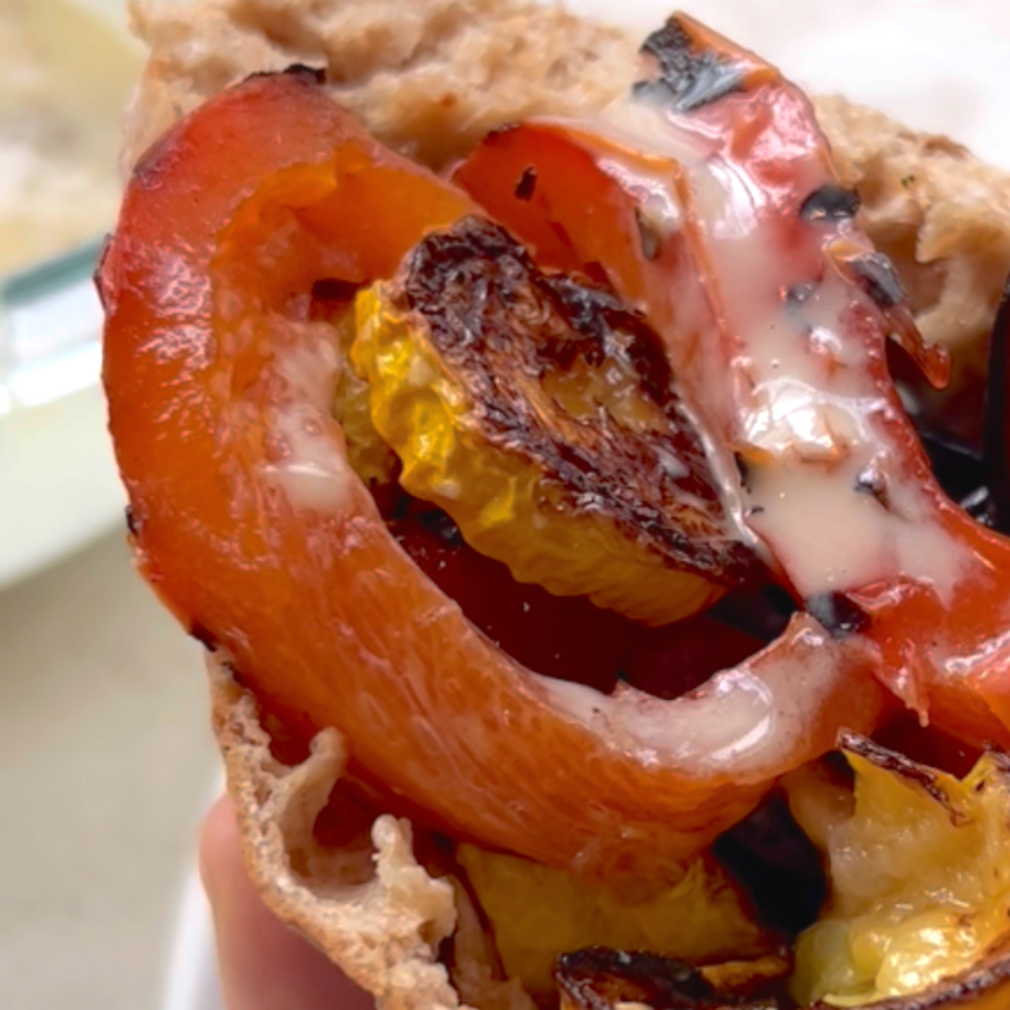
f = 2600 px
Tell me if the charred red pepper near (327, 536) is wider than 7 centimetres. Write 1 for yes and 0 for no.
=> 0
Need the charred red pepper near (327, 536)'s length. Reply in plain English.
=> That's around 7.1 centimetres.
